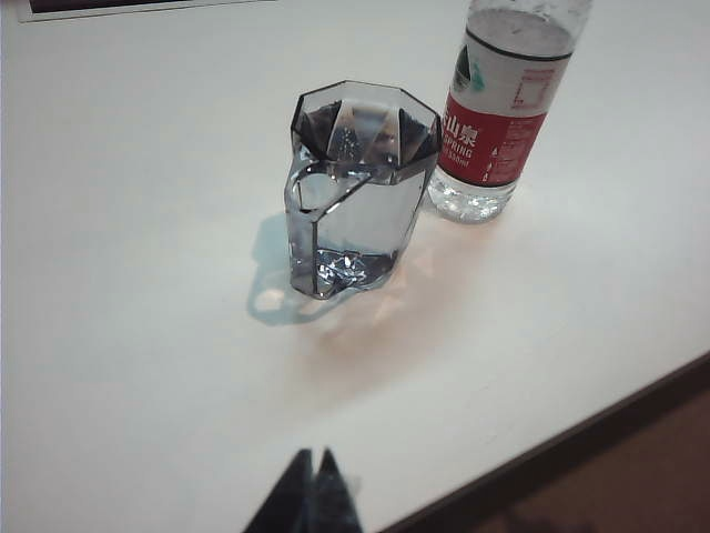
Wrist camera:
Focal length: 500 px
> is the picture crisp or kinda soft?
it's a bit soft and grainy, but the main things are still easy to make out.
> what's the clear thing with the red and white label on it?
a plastic water bottle
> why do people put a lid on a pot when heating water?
it keeps the heat and steam in so the water boils faster.
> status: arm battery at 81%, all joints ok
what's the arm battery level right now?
81%
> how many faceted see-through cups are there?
just one
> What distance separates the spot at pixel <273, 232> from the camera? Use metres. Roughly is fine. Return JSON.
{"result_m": 0.35}
